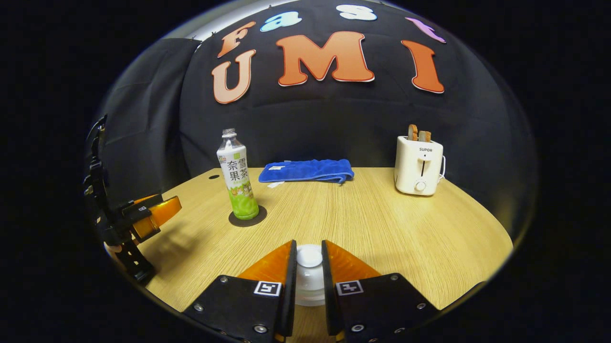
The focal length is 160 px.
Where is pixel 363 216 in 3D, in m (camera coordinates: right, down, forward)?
(0.121, 0.097, 0.297)

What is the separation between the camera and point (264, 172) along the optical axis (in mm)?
595

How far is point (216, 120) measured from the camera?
0.68m

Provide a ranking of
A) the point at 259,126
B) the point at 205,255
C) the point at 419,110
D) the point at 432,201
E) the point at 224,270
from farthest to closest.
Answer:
the point at 259,126
the point at 419,110
the point at 432,201
the point at 205,255
the point at 224,270

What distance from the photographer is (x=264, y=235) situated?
25.5 cm

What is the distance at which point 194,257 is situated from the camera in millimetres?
178

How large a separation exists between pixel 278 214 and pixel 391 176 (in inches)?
17.17

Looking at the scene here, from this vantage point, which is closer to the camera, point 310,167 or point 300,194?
point 300,194

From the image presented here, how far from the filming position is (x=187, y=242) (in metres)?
0.21

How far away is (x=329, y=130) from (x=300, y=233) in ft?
1.56

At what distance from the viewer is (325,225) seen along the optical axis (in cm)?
28.0

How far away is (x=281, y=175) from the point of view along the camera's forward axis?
56.2 centimetres

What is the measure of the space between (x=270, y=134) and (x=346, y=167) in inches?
14.63

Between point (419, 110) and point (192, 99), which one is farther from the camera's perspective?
point (192, 99)

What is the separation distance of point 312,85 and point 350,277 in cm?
64.4

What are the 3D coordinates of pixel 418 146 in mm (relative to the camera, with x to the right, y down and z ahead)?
(284, -85, 307)

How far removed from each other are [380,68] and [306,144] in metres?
0.49

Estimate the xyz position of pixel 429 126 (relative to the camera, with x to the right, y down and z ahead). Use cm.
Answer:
(51.6, -23.7, 45.8)

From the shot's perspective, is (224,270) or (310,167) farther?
(310,167)

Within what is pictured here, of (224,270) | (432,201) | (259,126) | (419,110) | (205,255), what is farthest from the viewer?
(259,126)

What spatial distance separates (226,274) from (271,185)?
1.225 ft

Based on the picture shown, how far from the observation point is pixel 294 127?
24.12 inches

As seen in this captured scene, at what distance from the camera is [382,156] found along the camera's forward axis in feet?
1.93
